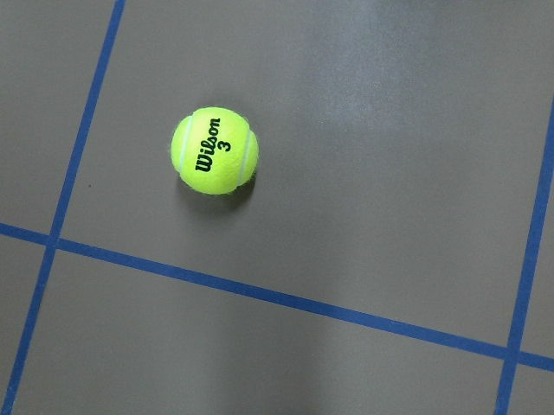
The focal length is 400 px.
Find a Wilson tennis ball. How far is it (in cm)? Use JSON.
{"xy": [214, 143], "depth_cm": 29.2}
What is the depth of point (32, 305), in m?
0.361
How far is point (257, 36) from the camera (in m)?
0.363
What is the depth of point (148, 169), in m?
0.362
